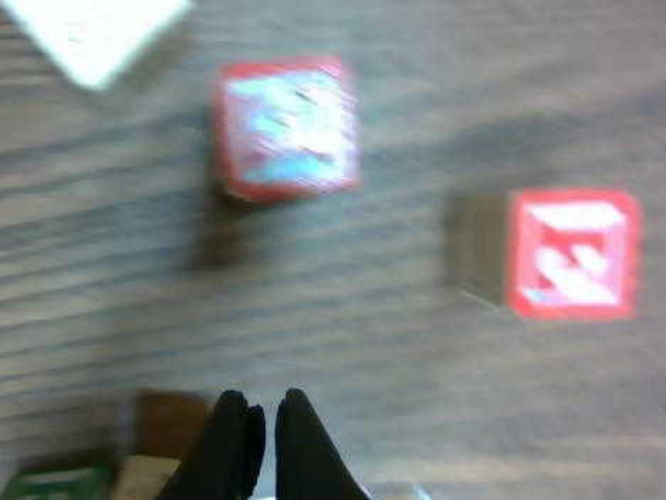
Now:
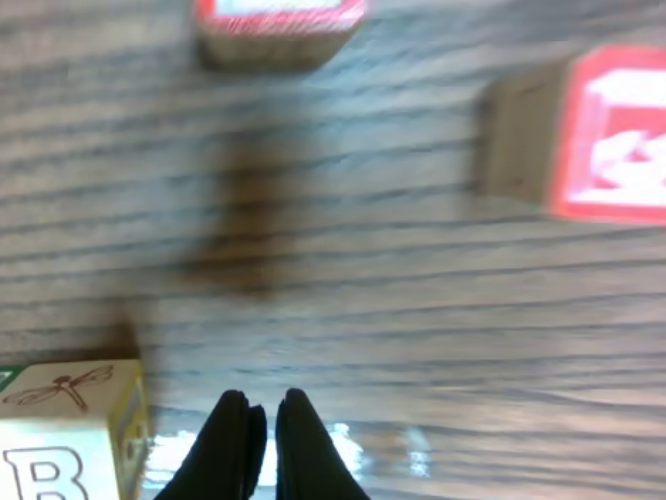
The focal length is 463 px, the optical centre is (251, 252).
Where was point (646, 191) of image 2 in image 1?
[576, 294]
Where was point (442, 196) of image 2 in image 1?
[421, 293]
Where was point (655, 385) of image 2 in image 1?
[617, 433]
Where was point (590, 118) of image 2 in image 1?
[528, 242]
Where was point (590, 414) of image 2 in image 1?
[567, 462]
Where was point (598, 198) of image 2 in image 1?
[542, 301]
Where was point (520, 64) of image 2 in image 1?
[474, 184]
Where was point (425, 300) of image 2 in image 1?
[418, 377]
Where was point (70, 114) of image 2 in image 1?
[112, 246]
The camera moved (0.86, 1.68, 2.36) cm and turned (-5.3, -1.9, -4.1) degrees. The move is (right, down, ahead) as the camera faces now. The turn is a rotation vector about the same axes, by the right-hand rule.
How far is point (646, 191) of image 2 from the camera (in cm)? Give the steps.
Match in image 1: (576, 294)
Lens distortion: small
Corrected for the turn = (576, 294) rotated by (5.3, 1.9, 4.1) degrees = (595, 276)
Disparity in y = 276 - 191 = 85 px
Pixels from centre = 276 - 252 = 24 px
Depth = (focal length * move down - pixels from centre * move ahead) / disparity = (463 * 1.68 - 24 * 2.36) / 85 = (777.84 - 56.64) / 85 = 721.2 / 85 = 8.5 cm
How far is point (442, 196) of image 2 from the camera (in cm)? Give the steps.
Match in image 1: (421, 293)
Lens distortion: small
Corrected for the turn = (421, 293) rotated by (5.3, 1.9, 4.1) degrees = (436, 263)
Disparity in y = 263 - 196 = 67 px
Pixels from centre = 263 - 252 = 11 px
Depth = (focal length * move down - pixels from centre * move ahead) / disparity = (463 * 1.68 - 11 * 2.36) / 67 = (777.84 - 25.96) / 67 = 751.88 / 67 = 11.2 cm
